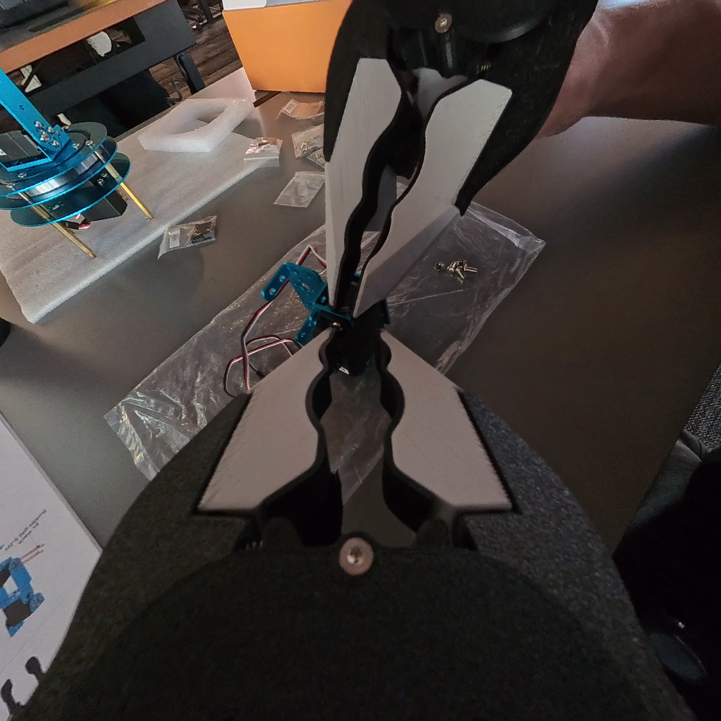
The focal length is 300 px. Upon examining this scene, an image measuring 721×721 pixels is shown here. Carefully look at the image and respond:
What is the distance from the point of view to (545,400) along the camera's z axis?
17.0 centimetres

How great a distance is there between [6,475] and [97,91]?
121.8 centimetres

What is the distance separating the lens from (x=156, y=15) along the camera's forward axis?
0.86 m

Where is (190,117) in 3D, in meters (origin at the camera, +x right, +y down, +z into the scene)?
(-0.249, -0.357, 0.444)

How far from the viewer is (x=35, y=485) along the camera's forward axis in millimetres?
198

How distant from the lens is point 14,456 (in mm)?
211

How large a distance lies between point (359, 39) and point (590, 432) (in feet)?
0.69

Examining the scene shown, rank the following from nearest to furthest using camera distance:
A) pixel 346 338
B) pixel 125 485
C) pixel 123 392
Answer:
pixel 346 338, pixel 125 485, pixel 123 392

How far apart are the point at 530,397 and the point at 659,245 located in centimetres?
15.1

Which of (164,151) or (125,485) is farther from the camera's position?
(164,151)

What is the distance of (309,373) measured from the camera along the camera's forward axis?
0.10m

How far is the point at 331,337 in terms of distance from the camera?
4.91 inches

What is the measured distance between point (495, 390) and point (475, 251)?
4.55 inches

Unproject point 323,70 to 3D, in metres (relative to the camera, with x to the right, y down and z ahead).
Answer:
(-0.048, -0.383, 0.399)

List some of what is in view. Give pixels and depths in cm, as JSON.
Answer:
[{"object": "grey table", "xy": [585, 311], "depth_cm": 19.2}, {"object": "orange-topped desk", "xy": [78, 34], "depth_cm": 75.8}]

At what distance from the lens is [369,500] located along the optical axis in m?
0.16

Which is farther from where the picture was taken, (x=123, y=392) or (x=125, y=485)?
(x=123, y=392)

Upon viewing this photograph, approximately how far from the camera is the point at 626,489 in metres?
0.14
